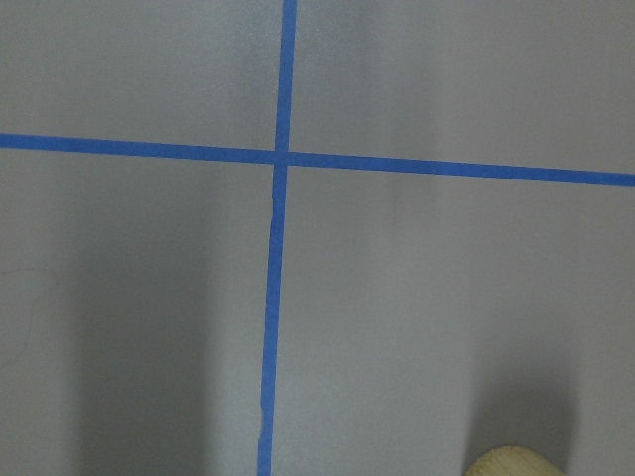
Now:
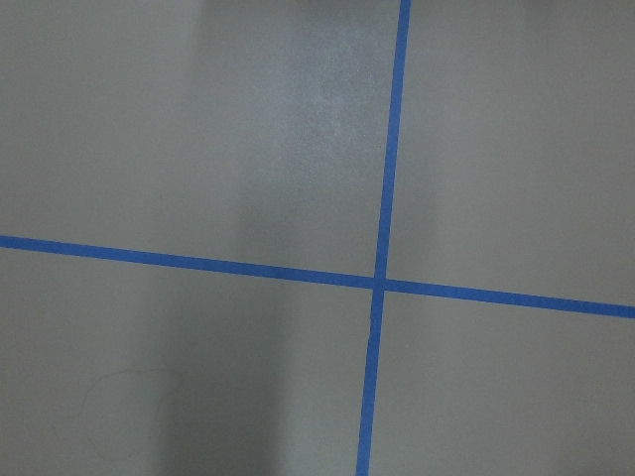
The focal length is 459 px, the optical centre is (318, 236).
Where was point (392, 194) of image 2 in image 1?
[293, 50]
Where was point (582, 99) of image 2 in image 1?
out of view
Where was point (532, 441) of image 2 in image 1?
[452, 319]
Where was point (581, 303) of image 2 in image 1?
[510, 169]
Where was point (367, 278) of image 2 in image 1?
[268, 151]
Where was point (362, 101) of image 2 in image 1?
out of view
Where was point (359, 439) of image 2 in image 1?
[265, 329]
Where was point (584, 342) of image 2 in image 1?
[511, 211]
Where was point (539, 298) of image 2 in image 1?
[463, 166]
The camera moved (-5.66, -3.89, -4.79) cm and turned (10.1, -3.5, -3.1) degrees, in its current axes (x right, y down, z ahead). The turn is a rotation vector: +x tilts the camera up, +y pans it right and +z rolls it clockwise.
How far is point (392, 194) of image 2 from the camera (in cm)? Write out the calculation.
In image 1: (293, 50)
Lens distortion: small
Corrected for the turn = (293, 50) rotated by (-10.1, 3.5, 3.1) degrees = (329, 139)
Disparity in x = 329 - 392 = -63 px
Pixels from centre = 329 - 318 = 11 px
Depth = (focal length * move right - pixels from centre * move ahead) / disparity = (459 * (-5.66) - 11 * (-4.79)) / (-63) = (-2597.94 - (-52.69)) / (-63) = -2545.25 / (-63) = 40.4 cm
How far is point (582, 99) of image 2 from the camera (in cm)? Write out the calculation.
In image 1: out of view, so can't triangulate
Depth ~ 42.3 cm
